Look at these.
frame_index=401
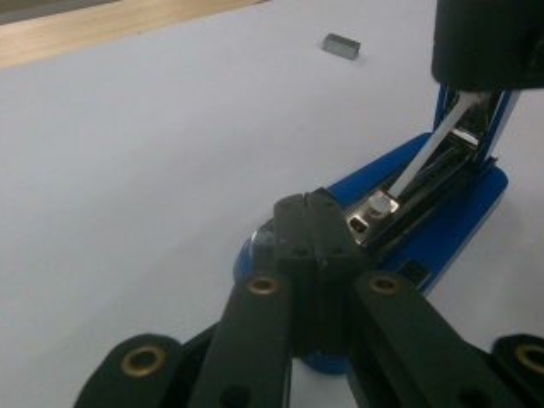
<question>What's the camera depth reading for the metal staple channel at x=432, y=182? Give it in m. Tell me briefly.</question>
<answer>Close to 0.143 m.</answer>
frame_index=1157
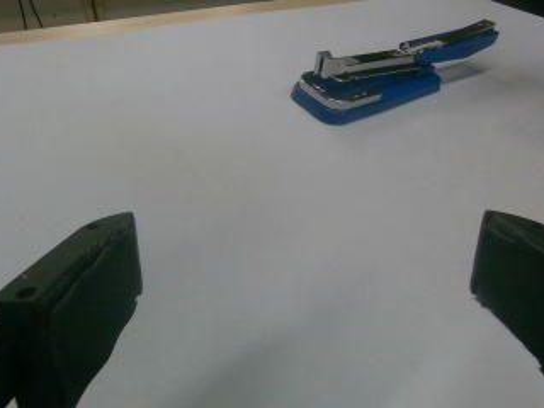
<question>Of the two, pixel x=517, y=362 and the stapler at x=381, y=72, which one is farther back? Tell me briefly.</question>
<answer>I'd go with the stapler at x=381, y=72.</answer>
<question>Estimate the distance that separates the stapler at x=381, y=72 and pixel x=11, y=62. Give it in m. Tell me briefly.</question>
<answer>Roughly 0.301 m in a straight line.</answer>
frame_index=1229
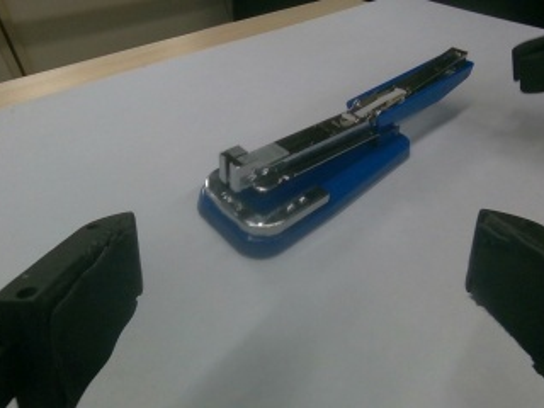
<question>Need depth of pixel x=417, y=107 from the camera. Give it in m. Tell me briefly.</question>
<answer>It's roughly 0.239 m from the lens.</answer>
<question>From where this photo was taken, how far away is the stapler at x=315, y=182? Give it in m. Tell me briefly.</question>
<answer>0.194 m from the camera.</answer>
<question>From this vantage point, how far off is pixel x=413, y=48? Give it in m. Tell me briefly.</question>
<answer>I'd say 0.370 m.</answer>
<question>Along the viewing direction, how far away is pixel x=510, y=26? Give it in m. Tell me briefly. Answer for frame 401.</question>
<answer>It's about 0.076 m away.</answer>
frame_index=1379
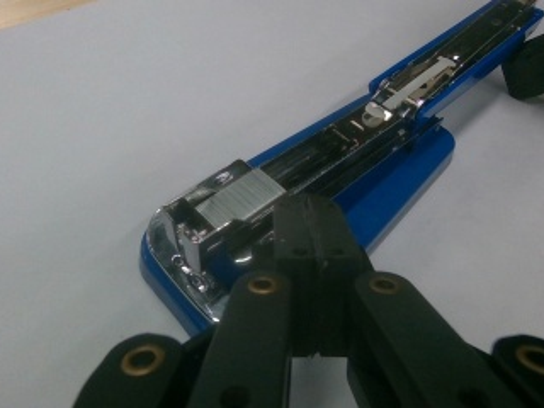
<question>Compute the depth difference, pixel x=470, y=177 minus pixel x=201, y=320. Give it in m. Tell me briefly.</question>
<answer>It's 0.058 m deeper.</answer>
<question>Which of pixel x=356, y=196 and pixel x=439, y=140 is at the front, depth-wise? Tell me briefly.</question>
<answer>Pretty sure it's pixel x=356, y=196.</answer>
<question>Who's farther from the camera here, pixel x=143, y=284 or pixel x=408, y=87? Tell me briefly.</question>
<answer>Pixel x=408, y=87, it's more distant.</answer>
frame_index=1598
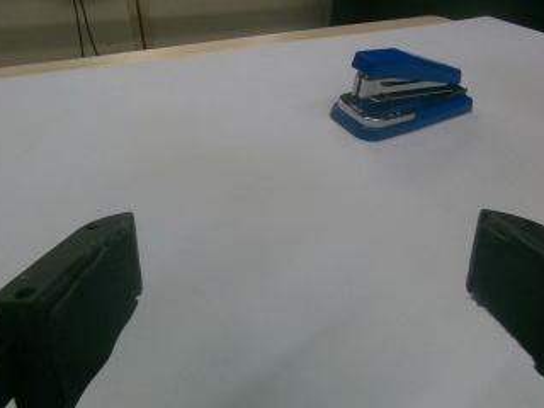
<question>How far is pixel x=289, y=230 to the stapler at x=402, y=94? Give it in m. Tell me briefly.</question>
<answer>Approximately 0.169 m.</answer>
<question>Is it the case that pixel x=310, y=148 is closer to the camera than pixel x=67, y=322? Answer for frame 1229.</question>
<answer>no</answer>
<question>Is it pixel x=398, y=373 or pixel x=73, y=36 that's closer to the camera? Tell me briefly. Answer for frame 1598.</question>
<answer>Pixel x=398, y=373 is the nearer one.</answer>
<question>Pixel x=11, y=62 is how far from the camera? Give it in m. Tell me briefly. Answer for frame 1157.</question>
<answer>The camera is 0.300 m from pixel x=11, y=62.</answer>
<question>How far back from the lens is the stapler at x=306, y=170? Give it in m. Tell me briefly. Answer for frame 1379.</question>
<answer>I'd say 0.114 m.</answer>
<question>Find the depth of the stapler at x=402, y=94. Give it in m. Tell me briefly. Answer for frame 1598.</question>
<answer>The depth is 0.304 m.</answer>
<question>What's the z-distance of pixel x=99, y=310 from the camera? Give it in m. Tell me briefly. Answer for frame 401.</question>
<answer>The depth is 0.124 m.</answer>
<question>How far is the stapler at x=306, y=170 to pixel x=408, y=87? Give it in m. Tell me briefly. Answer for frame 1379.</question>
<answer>About 0.062 m, straight-line.</answer>
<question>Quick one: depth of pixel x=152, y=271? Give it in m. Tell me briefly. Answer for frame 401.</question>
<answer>The depth is 0.136 m.</answer>
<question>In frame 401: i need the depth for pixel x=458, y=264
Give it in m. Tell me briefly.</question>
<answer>That's 0.153 m.</answer>
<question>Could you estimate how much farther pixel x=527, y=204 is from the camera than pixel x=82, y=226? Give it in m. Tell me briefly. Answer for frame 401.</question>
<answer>Pixel x=527, y=204 is farther by 0.037 m.</answer>
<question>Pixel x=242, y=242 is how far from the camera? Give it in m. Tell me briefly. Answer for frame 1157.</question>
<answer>About 0.186 m from the camera.</answer>
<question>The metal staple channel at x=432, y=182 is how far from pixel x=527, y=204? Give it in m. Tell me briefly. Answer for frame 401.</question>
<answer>That's roughly 0.074 m.</answer>
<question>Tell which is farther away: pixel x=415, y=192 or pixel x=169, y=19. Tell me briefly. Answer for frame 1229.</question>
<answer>It's pixel x=169, y=19.</answer>
